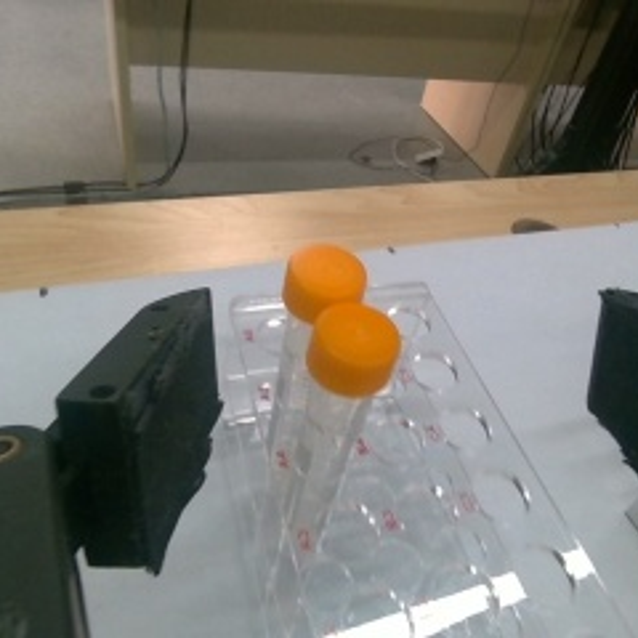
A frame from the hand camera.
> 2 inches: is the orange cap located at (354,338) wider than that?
No
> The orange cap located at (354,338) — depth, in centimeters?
12.9 centimeters
